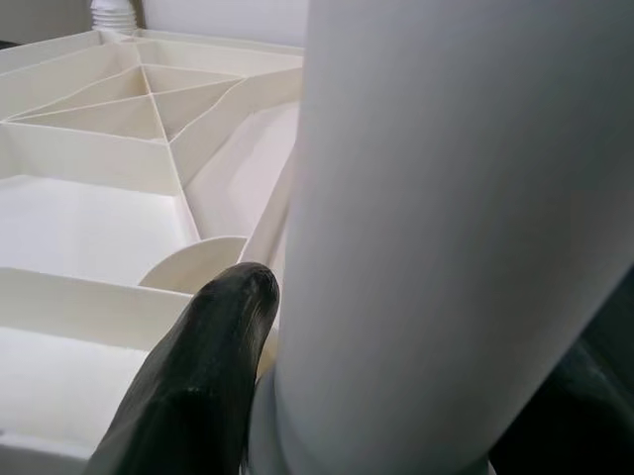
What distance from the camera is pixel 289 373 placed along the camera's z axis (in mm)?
60

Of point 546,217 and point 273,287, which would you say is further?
point 273,287

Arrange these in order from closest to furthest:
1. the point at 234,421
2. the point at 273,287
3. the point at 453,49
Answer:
the point at 453,49
the point at 234,421
the point at 273,287

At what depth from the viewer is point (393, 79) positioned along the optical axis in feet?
0.133

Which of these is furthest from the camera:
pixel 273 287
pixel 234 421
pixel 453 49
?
pixel 273 287

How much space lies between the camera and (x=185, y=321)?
0.066m

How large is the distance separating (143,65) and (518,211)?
557 mm

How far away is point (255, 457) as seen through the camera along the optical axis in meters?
0.063

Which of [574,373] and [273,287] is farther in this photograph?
[273,287]

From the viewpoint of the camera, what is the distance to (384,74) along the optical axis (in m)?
0.041

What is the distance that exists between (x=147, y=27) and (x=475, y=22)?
0.561 meters

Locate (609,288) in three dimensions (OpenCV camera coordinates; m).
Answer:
(0.040, 0.008, 0.055)

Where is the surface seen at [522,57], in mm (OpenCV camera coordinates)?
(19, -16, 37)

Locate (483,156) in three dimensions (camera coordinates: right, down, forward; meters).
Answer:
(0.018, -0.008, 0.042)

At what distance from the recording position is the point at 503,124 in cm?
4.0

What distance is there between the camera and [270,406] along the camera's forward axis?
64 millimetres

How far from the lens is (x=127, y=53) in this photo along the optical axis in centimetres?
49.8

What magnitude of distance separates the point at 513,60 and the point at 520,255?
0.022 m

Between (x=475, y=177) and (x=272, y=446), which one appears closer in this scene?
(x=475, y=177)

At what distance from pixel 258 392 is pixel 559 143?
2.18 inches

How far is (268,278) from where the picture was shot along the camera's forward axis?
3.52 inches

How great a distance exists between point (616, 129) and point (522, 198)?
0.010m
